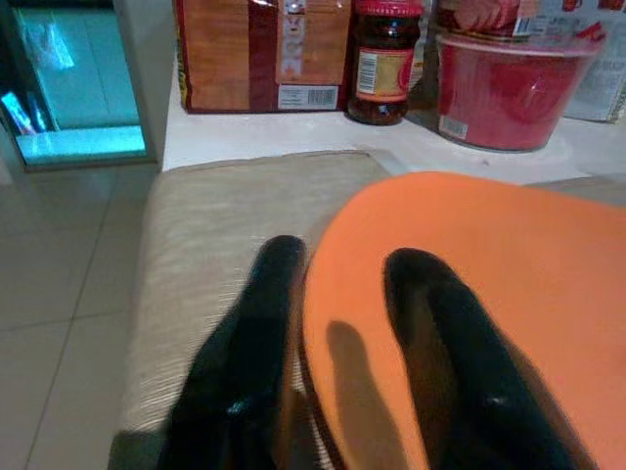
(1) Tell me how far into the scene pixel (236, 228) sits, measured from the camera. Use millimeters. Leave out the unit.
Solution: 228
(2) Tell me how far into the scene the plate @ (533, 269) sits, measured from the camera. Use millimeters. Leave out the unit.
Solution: 195
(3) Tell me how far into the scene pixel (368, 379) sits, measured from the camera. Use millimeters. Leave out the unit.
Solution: 135
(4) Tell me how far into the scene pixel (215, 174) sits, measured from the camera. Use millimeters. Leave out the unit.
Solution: 285
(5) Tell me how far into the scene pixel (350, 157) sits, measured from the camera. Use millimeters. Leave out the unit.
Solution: 323
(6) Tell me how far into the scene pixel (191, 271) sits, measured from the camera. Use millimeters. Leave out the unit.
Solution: 195
